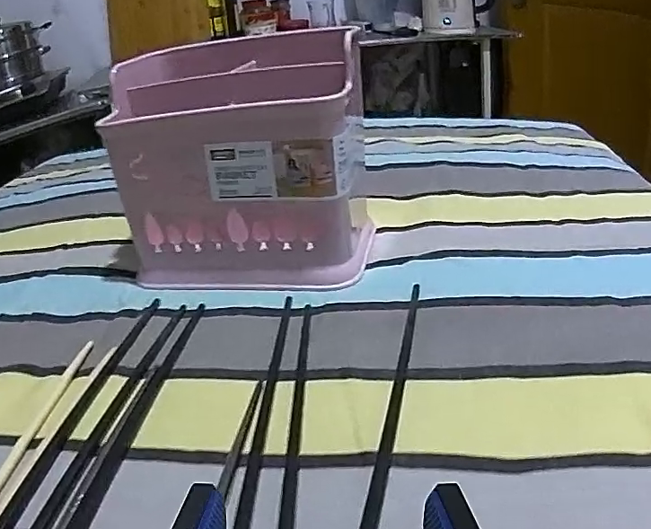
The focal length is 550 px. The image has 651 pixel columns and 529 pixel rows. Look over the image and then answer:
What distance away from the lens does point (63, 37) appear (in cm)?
155.2

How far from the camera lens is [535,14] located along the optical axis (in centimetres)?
150.4

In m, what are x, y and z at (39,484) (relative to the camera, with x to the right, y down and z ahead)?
(-0.126, 0.091, 0.204)

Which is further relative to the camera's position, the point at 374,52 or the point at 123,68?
the point at 374,52

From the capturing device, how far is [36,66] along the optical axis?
1350mm

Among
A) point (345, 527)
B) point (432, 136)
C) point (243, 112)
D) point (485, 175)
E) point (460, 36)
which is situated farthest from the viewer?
point (460, 36)

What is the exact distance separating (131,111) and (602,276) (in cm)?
30.3

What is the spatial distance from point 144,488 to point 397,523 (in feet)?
0.336

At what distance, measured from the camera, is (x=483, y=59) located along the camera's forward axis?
4.779ft

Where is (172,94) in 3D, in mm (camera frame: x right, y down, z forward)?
(-93, -109, 326)

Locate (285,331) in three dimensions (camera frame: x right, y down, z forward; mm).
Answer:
(-20, 34, 282)

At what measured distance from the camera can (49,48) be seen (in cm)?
141.8

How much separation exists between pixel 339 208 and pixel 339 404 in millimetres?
114

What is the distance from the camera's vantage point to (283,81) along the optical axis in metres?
0.311

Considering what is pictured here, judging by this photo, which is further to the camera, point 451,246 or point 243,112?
point 451,246

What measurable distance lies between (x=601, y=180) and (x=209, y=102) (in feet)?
1.020

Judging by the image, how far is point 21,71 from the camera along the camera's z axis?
4.291 ft

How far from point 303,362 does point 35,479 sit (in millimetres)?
137

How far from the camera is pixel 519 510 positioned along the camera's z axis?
173mm

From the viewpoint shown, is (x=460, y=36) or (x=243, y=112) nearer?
(x=243, y=112)

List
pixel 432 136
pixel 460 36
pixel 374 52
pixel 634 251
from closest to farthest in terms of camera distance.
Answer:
pixel 634 251 < pixel 432 136 < pixel 460 36 < pixel 374 52

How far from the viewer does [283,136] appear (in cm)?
28.0

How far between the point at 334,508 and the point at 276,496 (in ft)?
0.077
